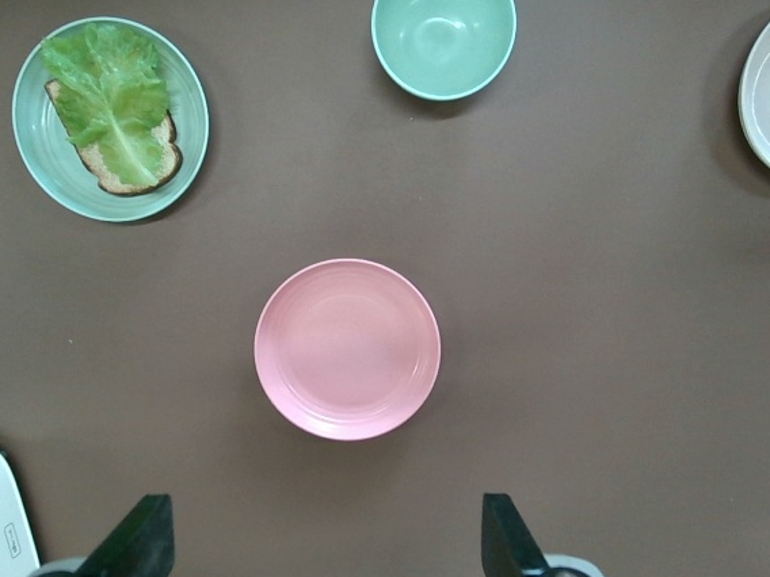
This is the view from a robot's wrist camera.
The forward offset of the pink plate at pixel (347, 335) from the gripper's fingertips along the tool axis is 41.4 cm.
